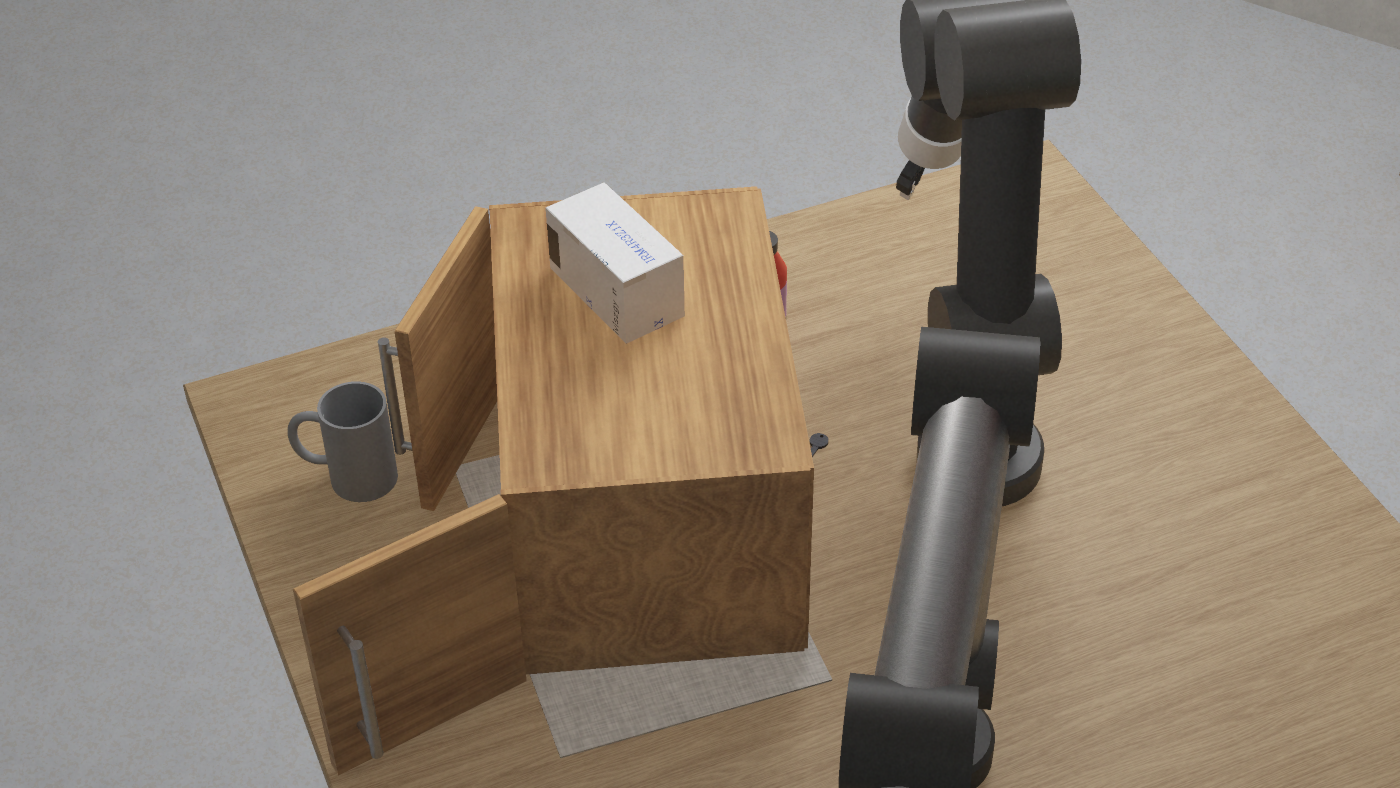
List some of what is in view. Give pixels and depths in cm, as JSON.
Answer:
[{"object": "mug", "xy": [352, 441], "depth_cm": 206.4}, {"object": "key", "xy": [818, 442], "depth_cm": 217.1}]

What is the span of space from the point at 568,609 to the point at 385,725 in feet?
0.625

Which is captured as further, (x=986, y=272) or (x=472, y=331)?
(x=472, y=331)

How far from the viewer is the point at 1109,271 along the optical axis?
2365 millimetres

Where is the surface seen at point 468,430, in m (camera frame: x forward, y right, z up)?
(2.153, -0.235, -0.037)

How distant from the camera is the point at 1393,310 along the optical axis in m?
3.543

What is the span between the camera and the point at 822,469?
2.148m

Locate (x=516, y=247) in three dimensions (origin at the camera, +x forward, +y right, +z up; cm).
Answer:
(202.9, -17.6, 14.0)

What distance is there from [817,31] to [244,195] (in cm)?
116.2

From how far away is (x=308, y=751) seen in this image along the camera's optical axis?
9.563ft

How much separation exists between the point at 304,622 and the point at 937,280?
913 millimetres

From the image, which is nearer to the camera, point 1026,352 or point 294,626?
point 1026,352

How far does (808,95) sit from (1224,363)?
1.864 m

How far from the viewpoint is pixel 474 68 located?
4083 mm

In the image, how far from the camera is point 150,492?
10.747ft

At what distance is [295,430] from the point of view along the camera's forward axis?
2102mm

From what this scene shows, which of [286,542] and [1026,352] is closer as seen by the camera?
[1026,352]

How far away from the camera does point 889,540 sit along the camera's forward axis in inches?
81.77
